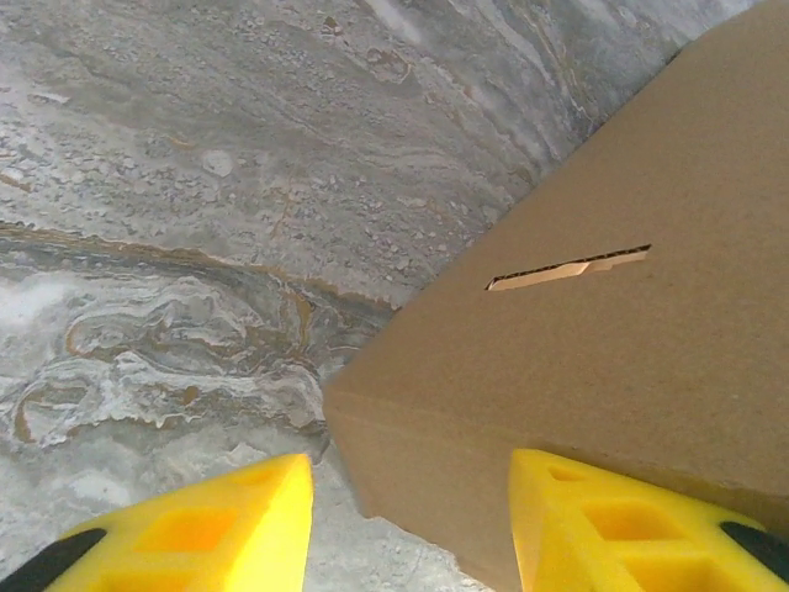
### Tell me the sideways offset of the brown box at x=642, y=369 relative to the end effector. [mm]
Right by 45 mm.

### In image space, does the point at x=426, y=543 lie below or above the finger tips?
Below.

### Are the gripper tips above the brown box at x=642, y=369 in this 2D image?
No.

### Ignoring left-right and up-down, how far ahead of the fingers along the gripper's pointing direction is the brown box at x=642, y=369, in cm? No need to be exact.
About 1 cm.

